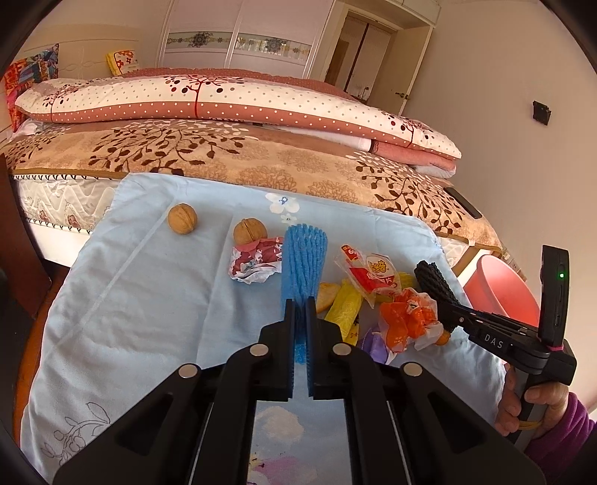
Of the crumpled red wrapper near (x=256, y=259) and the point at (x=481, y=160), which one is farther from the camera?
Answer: the point at (x=481, y=160)
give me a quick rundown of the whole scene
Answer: A black gripper is reaching over a pale blue cloth at the edge of a bed, with a ridged blue item at its jaws. Walnuts and colorful wrappers are scattered on the cloth, and a hand in a purple sleeve holds a second black gripper on the right. Behind are patterned bedding, a wardrobe and an open door.
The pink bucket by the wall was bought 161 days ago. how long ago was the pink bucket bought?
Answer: 161 days ago
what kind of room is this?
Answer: a bedroom
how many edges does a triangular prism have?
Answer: 9 edges
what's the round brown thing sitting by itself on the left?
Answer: It's a walnut in its shell.
